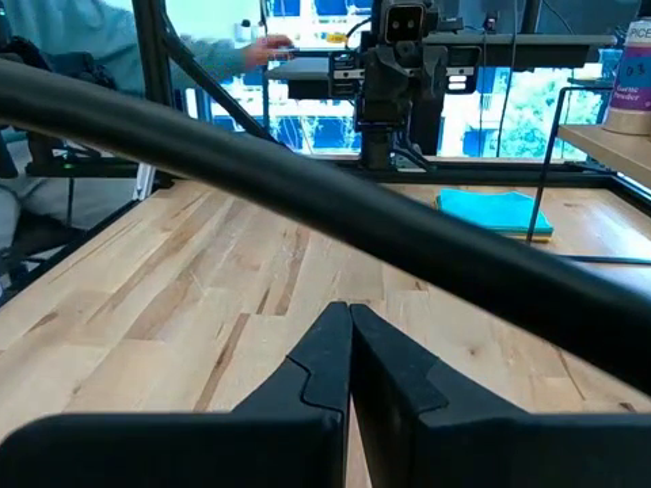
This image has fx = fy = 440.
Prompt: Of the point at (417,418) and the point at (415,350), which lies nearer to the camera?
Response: the point at (417,418)

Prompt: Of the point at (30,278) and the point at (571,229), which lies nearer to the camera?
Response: the point at (30,278)

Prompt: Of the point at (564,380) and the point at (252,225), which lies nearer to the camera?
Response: the point at (564,380)

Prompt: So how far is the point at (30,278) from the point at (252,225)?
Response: approx. 260 millimeters

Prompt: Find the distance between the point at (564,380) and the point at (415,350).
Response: approx. 305 millimeters

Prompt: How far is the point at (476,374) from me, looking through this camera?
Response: approx. 330 millimeters

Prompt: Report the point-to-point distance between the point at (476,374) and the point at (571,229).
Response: approx. 329 millimeters

